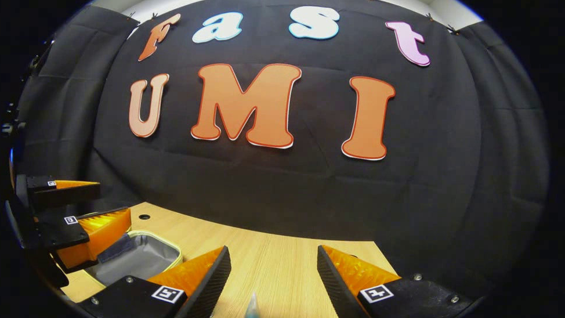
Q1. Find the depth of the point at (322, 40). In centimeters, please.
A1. about 50.3 cm

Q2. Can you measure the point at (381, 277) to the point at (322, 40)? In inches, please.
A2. about 27.1 in

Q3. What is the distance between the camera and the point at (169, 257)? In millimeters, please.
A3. about 383 mm

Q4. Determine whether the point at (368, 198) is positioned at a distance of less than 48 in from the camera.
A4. yes

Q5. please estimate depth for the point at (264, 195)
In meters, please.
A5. about 0.612 m

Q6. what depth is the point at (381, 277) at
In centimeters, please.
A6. about 7.8 cm

